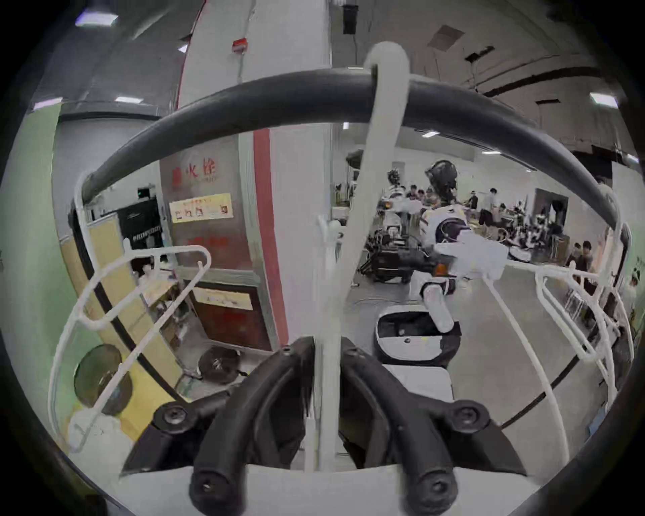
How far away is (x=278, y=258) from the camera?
1174 millimetres

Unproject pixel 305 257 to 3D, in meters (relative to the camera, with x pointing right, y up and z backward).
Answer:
(-0.105, 0.004, -1.172)

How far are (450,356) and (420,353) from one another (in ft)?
0.94

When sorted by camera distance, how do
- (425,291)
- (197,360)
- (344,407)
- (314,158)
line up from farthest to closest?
1. (197,360)
2. (425,291)
3. (314,158)
4. (344,407)

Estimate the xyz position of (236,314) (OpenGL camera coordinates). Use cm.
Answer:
(-55.3, -36.3, -111.6)

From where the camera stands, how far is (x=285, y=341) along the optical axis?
1361 mm

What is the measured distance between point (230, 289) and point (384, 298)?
1.82 m

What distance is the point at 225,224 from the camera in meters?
0.86

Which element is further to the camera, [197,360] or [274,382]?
[197,360]

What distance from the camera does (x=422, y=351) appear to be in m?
1.13

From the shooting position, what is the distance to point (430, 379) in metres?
0.91

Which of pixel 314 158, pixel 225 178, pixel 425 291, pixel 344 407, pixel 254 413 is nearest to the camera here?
pixel 254 413

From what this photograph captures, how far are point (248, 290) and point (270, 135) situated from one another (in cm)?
87.1

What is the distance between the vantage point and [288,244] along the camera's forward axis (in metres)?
1.14

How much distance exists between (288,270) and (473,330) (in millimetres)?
2176

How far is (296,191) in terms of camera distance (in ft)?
3.29

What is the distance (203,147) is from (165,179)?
327mm

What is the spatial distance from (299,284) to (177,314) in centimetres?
159.2

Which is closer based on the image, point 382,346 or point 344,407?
point 344,407

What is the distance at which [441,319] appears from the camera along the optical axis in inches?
47.35

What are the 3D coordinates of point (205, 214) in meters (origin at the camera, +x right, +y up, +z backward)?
(-0.598, 0.227, -0.847)

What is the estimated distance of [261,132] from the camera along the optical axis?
2.526 ft

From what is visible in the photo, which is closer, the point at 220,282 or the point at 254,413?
the point at 254,413
